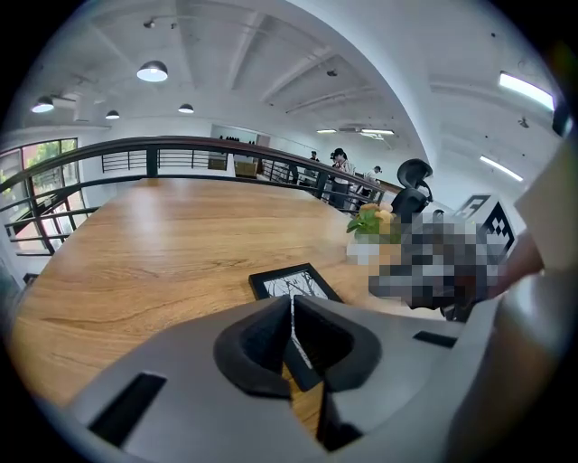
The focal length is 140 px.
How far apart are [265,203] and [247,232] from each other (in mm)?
243

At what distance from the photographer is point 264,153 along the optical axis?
80.5cm

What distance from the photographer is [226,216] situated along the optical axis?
0.346 m

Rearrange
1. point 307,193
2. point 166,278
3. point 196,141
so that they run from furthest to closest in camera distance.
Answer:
point 307,193, point 196,141, point 166,278

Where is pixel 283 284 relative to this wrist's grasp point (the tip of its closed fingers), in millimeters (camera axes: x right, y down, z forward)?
(-17, 27, 83)

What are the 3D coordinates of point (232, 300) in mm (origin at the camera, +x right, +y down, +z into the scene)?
(-73, 91, 156)

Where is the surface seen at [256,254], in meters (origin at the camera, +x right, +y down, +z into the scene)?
(-0.062, 0.047, 0.248)

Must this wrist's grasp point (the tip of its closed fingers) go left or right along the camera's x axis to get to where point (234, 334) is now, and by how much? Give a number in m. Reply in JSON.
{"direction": "left", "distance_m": 0.035}

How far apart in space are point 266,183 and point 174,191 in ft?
2.009

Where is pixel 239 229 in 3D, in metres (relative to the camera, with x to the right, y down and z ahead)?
(-0.116, -0.001, 0.308)

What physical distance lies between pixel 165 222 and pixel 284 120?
6351 millimetres

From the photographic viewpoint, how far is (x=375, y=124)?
3.408 meters

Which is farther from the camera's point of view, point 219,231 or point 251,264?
point 219,231

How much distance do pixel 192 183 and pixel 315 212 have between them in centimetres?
58.0

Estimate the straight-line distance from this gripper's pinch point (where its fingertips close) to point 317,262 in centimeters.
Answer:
17.0

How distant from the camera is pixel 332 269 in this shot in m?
0.264

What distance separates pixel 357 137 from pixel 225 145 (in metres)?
5.731

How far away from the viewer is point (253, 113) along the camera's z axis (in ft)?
13.904

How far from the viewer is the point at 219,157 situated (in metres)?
4.667

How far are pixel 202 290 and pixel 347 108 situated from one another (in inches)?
214.25

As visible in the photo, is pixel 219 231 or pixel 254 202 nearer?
pixel 219 231

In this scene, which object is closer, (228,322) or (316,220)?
(228,322)

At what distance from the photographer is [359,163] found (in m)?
4.587

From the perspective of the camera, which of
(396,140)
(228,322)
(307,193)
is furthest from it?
(396,140)

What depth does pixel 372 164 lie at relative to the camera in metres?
4.270

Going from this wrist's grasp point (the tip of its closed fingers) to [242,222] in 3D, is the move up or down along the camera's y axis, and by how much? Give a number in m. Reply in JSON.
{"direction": "up", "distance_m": 0.071}

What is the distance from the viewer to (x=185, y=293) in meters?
0.141
